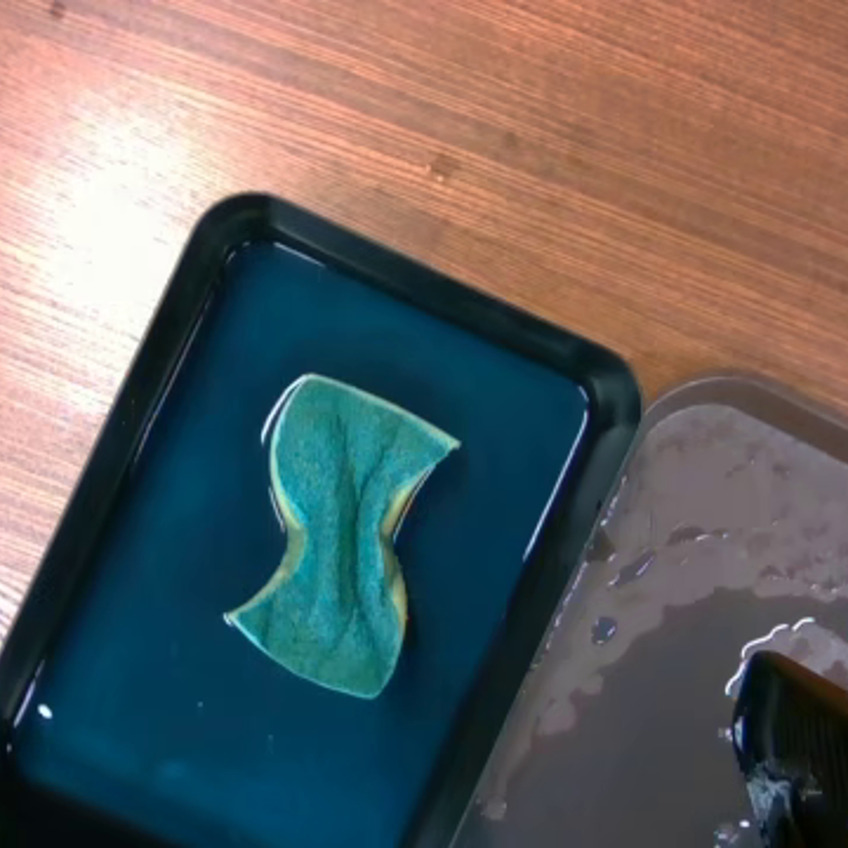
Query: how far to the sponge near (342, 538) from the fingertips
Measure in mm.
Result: 203
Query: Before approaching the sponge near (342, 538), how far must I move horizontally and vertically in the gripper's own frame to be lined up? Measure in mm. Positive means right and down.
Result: -5, 98
